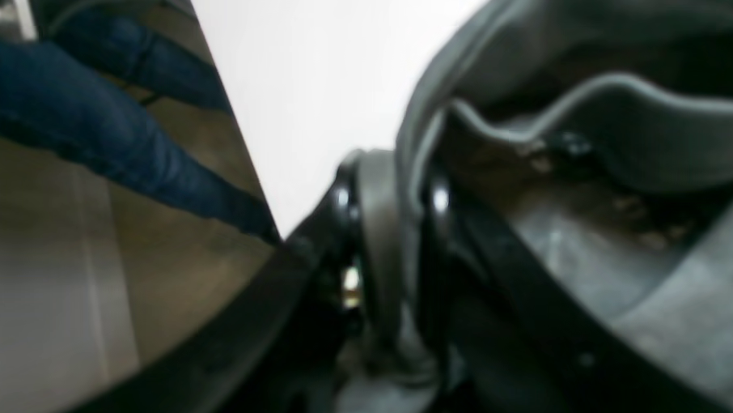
Prompt: How far does the camera sit from point (137, 307)? Report lengths in inches. Leave out the unit.
Response: 55.0

Prompt: How far does the camera sit from point (205, 212)? Report lengths in inches. Leave out the unit.
Response: 38.0

Prompt: How far does the camera sit from point (540, 295)? Report lengths in inches. Leave out the unit.
Response: 2.7

Prompt: How far does the camera sit from point (127, 237)? Report lengths in inches. Leave out the unit.
Response: 58.4

Prompt: How far does the camera sit from point (120, 165)? Report lengths in inches. Leave out the unit.
Response: 31.4

Prompt: How far does the camera sit from point (13, 121)? Report lengths in inches. Leave out the unit.
Response: 26.2

